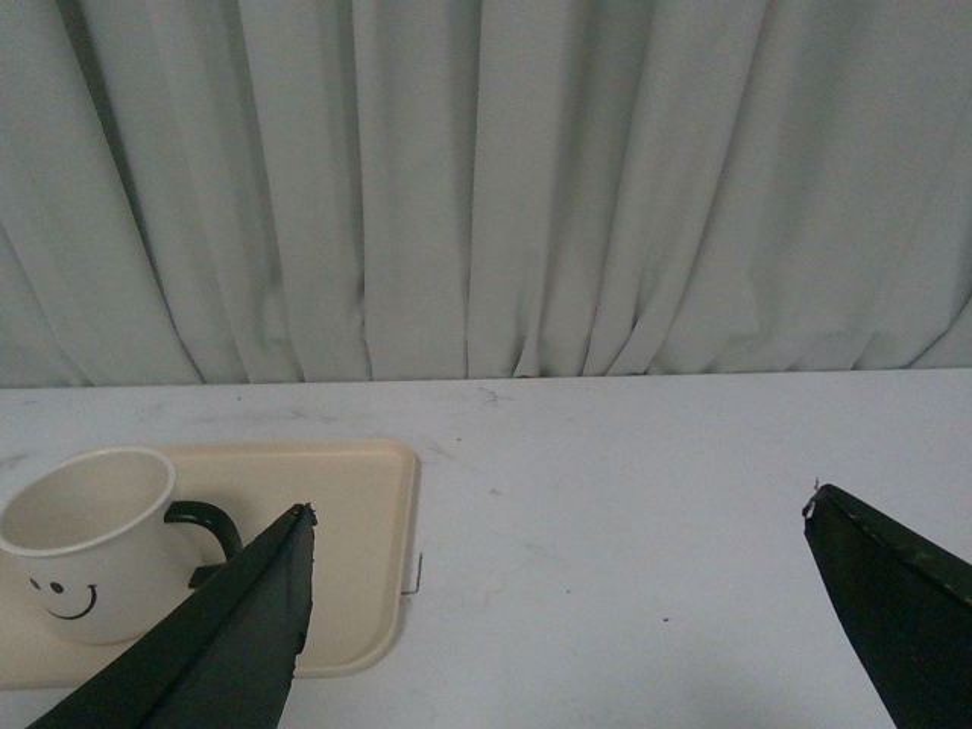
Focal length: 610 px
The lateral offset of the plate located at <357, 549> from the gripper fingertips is 105 mm to the left.
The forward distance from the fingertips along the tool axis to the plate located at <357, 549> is 246 mm.
